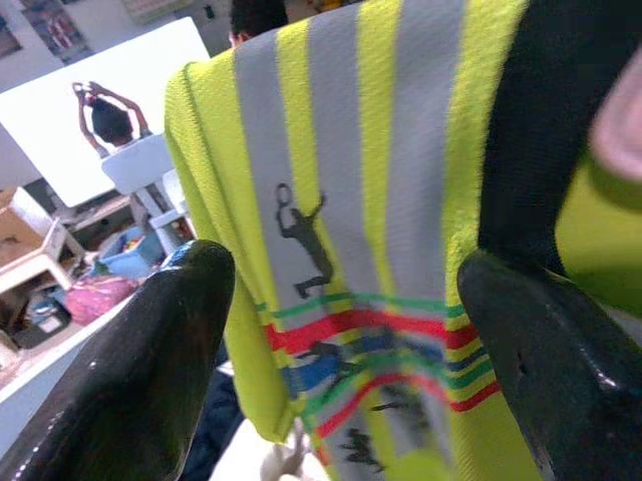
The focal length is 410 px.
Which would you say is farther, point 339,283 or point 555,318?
point 339,283

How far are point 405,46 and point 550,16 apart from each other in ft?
0.10

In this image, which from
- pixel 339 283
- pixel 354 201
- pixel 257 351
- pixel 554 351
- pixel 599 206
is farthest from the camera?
pixel 257 351

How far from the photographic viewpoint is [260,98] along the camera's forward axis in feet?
0.43

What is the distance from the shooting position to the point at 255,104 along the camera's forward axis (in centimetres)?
13.3

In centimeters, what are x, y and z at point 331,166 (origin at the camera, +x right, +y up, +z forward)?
(0.2, 2.3, 12.6)

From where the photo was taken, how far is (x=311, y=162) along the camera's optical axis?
0.430 ft

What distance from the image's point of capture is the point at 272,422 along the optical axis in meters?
0.23

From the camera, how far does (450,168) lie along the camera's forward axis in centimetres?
9.6

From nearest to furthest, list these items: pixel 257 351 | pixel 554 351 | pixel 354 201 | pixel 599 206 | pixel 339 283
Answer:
pixel 554 351, pixel 599 206, pixel 354 201, pixel 339 283, pixel 257 351

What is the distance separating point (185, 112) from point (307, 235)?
6.5 centimetres

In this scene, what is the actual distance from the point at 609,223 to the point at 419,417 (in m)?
0.12

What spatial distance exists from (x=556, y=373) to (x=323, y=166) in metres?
0.09

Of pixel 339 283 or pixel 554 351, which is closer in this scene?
pixel 554 351

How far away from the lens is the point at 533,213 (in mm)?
95

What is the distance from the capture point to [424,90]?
0.09 meters

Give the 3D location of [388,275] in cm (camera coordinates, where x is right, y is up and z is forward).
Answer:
(2.1, -1.2, 13.2)

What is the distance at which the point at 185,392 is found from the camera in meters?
0.07

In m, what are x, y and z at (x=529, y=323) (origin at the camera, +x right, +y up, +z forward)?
(0.036, -0.015, 0.071)

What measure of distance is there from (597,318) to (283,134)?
0.329 ft

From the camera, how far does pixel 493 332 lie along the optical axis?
0.277 ft

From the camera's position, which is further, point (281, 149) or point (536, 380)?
point (281, 149)
